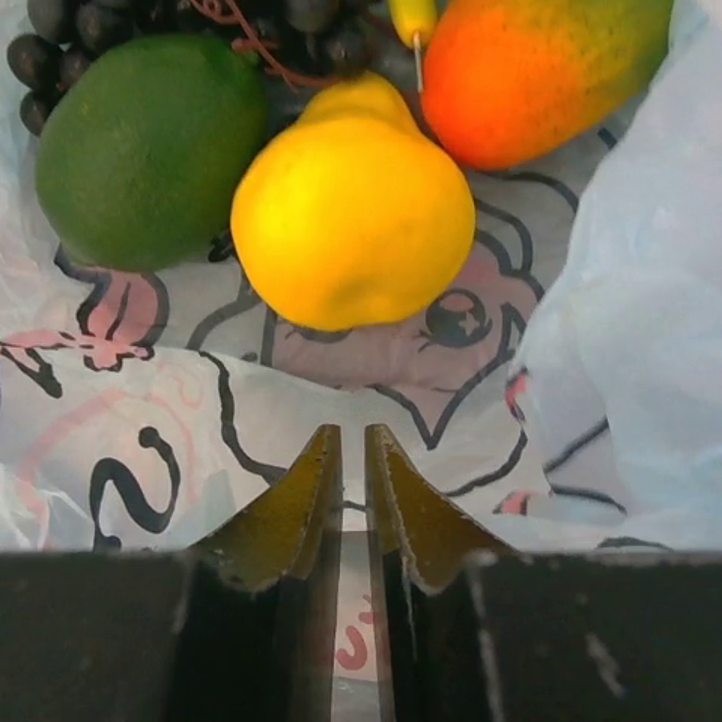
### From the camera's view, to reach the green fruit near (152, 136), which way must the yellow lemon travel horizontally?
a: left b: right
a

### Toward the yellow lemon in the image: is the orange-green fruit near (537, 63) moved up or down?
a: down b: up
a

### To get the orange-green fruit near (537, 63) over to the yellow lemon, would it have to go right or left in the image?
a: left b: right
a

### The gripper's maximum opening is 20 cm. Is the yellow lemon narrow enough to go between the fingers?
a: No b: Yes
b

